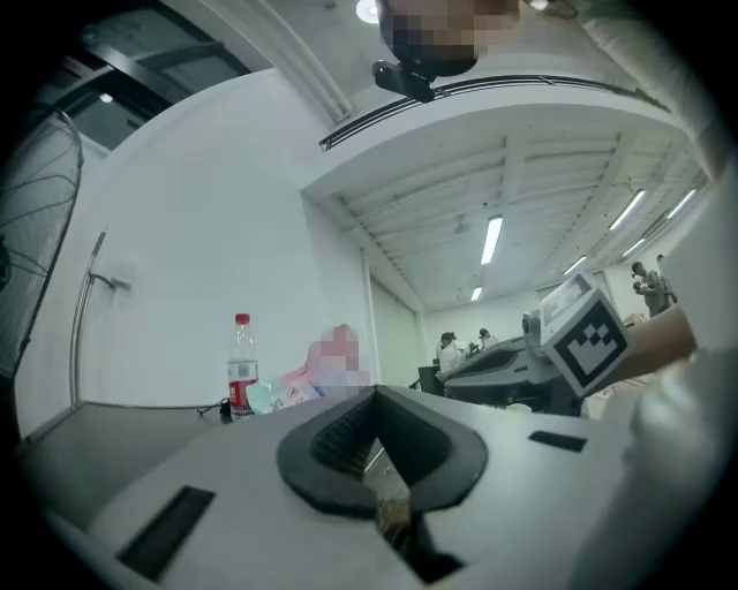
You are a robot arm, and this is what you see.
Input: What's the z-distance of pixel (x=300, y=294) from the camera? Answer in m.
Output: It's 1.143 m away.
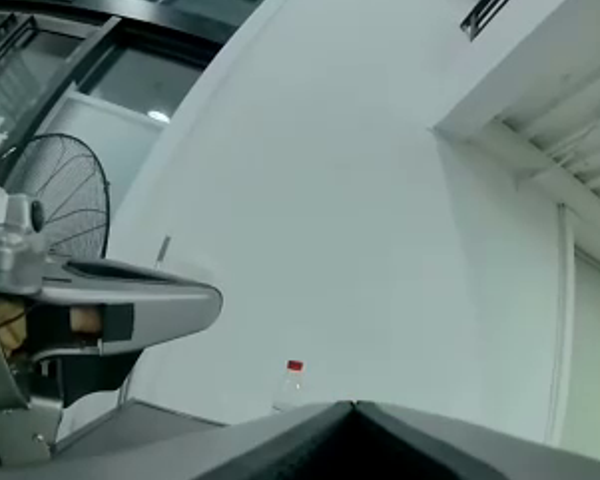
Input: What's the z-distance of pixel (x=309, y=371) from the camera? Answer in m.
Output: It's 1.064 m away.
